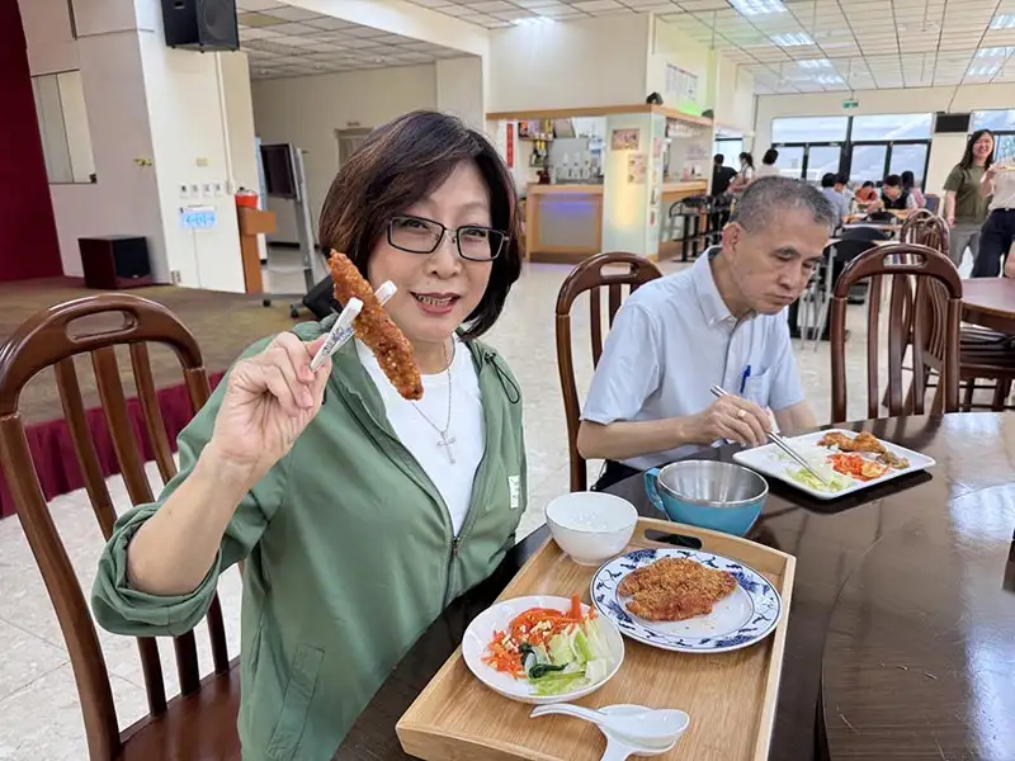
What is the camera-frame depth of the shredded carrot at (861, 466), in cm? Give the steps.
Edge pixels: (829, 456), (882, 475)
Actual span parallel to the image plane ≈ 11.0 cm
Span in pixels = √((882 − 829)² + (475 − 456)²) = 56 px
Focal length ≈ 710 px
Depth = focal length × actual span ÷ span in pixels = 710 × 11.0 ÷ 56 = 139.5 cm
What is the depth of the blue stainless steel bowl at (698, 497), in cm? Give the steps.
Edge pixels: (643, 476), (764, 505)
Actual span parallel to the image plane ≈ 21.4 cm
Span in pixels = √((764 − 643)² + (505 − 476)²) = 124 px
Depth = focal length × actual span ÷ span in pixels = 710 × 21.4 ÷ 124 = 122.5 cm
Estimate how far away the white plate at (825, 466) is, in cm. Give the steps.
Edge pixels: (733, 455), (935, 462)
Actual span parallel to the image plane ≈ 39.4 cm
Span in pixels = √((935 − 733)² + (462 − 455)²) = 202 px
Depth = focal length × actual span ÷ span in pixels = 710 × 39.4 ÷ 202 = 138.5 cm
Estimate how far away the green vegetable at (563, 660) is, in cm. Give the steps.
Edge pixels: (527, 678), (610, 646)
Actual span parallel to the image plane ≈ 9.7 cm
Span in pixels = √((610 − 527)² + (678 − 646)²) = 89 px
Depth = focal length × actual span ÷ span in pixels = 710 × 9.7 ÷ 89 = 77.4 cm
